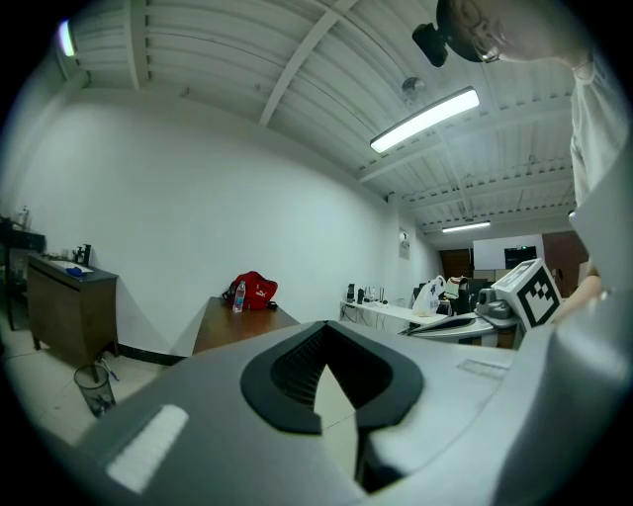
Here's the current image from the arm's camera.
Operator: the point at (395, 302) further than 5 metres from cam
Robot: no
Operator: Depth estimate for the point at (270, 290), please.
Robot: 1.21 metres
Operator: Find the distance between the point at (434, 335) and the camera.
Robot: 0.14 metres
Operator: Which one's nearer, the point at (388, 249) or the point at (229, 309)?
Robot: the point at (229, 309)
